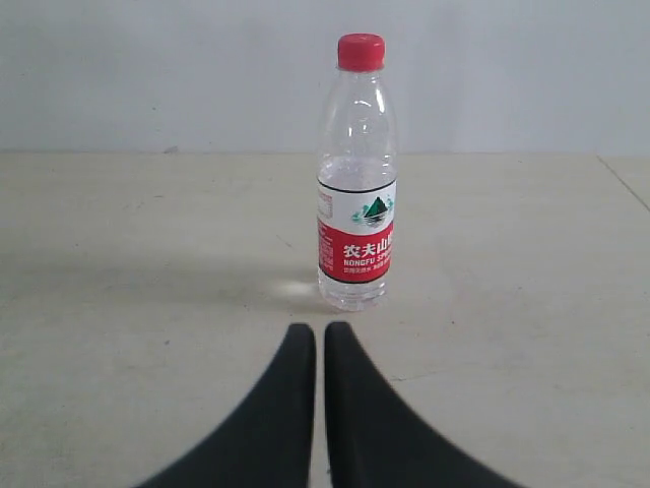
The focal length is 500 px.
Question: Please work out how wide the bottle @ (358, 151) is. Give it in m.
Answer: 0.060 m.

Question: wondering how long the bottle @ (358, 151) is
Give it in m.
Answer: 0.226 m.

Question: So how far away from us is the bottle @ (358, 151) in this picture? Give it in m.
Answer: 0.364 m.

